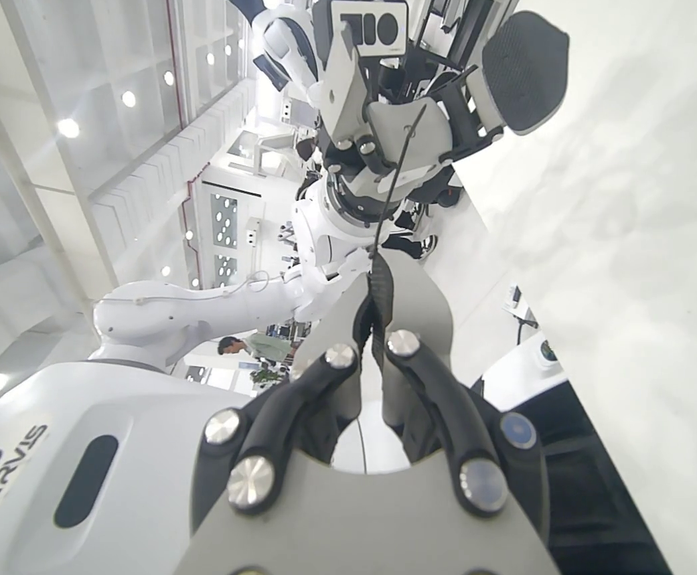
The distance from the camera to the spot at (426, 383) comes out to 8 centimetres.
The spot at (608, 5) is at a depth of 24 centimetres.
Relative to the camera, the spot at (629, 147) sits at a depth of 20 centimetres.
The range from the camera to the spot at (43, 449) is 29 centimetres.
